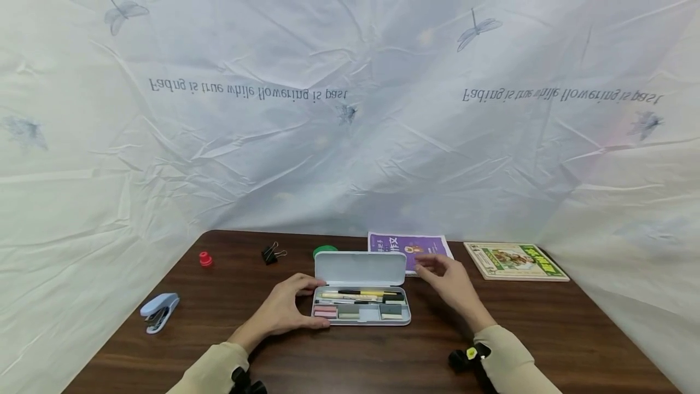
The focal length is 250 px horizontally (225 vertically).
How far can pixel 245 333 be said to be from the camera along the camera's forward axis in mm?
424

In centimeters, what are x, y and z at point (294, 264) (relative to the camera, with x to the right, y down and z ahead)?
(-14.2, 19.9, 65.8)

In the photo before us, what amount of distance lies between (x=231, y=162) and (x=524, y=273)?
0.775m

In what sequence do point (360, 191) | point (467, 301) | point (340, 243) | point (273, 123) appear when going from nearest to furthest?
1. point (467, 301)
2. point (273, 123)
3. point (360, 191)
4. point (340, 243)

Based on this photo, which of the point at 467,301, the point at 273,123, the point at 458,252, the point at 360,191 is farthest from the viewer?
the point at 458,252

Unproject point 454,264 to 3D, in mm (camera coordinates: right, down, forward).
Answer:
(215, 158, 518)

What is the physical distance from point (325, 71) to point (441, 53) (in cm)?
22.1

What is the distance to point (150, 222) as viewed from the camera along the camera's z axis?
550mm

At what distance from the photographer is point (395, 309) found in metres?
0.520

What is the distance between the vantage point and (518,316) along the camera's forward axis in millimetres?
550

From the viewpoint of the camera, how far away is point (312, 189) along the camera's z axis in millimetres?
656

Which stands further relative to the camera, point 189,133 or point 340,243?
point 340,243

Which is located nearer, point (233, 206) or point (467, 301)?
point (467, 301)

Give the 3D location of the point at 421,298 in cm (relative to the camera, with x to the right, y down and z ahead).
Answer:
(16.2, 25.7, 56.5)

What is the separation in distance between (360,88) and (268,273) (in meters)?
0.510

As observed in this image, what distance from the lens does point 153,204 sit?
56.9 centimetres

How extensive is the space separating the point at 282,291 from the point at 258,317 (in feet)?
0.209

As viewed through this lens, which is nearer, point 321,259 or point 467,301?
point 467,301

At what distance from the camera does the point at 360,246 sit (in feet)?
2.580

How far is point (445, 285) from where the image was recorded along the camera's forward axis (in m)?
0.486

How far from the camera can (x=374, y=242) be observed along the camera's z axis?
715 millimetres

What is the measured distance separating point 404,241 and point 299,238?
1.038ft

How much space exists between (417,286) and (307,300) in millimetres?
257
